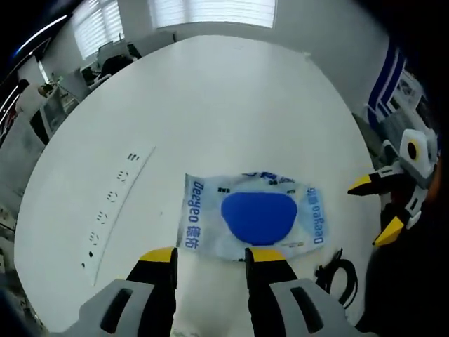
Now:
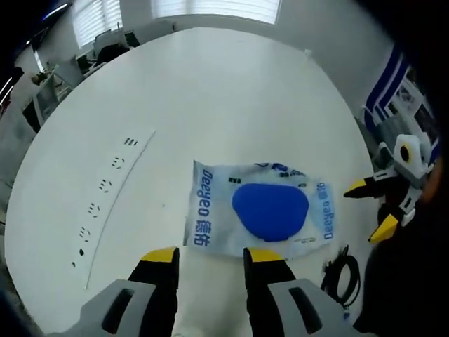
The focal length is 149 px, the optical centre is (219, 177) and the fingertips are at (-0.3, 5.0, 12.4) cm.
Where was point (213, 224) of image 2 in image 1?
[202, 229]
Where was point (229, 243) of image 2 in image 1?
[216, 246]
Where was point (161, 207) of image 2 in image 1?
[159, 214]
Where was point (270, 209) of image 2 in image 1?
[257, 215]
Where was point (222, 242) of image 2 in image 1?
[210, 245]
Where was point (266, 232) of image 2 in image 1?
[254, 236]
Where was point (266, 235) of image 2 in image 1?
[253, 240]
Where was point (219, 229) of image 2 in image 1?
[207, 234]
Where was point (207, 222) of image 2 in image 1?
[196, 227]
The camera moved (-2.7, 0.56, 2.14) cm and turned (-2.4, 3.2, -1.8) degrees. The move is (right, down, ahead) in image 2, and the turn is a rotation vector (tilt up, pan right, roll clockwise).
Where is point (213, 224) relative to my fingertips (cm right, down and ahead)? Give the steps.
Same point in image 1: (202, 229)
Lens distortion: small
With the camera's turn undone = (202, 229) rotated by (2.4, -3.2, 1.8) degrees = (192, 222)
Disparity in x = 192 − 213 = -21 px
Pixels from centre = 192 − 219 = -27 px
Depth = (focal length × move right − pixels from centre × move ahead) ÷ disparity = (149 × (-2.7) − (-27) × 2.14) ÷ (-21) = (-402.3 − (-57.78)) ÷ (-21) = -344.52 ÷ (-21) = 16.4 cm
Right of the camera = (x − centre x) × depth ÷ focal length = (213 − 219) × 16.4 ÷ 149 = -0.7 cm
Down from the camera = (y − centre y) × depth ÷ focal length = (224 − 177) × 16.4 ÷ 149 = 5.2 cm
From the fingertips = (right, down, depth) − fingertips = (-0.7, 5.2, 16.4) − (-0.3, 5.0, 12.4) = (-0.4, 0.2, 4.0) cm
Between the fingers? no
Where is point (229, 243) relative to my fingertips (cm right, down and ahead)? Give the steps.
Same point in image 1: (216, 246)
Lens distortion: small
With the camera's turn undone = (216, 246) rotated by (2.4, -3.2, 1.8) degrees = (206, 239)
Disparity in x = 206 − 229 = -23 px
Pixels from centre = 206 − 219 = -13 px
Depth = (focal length × move right − pixels from centre × move ahead) ÷ disparity = (149 × (-2.7) − (-13) × 2.14) ÷ (-23) = (-402.3 − (-27.82)) ÷ (-23) = -374.48 ÷ (-23) = 16.3 cm
Right of the camera ≈ 1.1 cm
Down from the camera ≈ 7.7 cm
From the fingertips = (right, down, depth) − fingertips = (1.1, 7.7, 16.3) − (-0.3, 5.0, 12.4) = (1.4, 2.7, 3.9) cm
Between the fingers? no
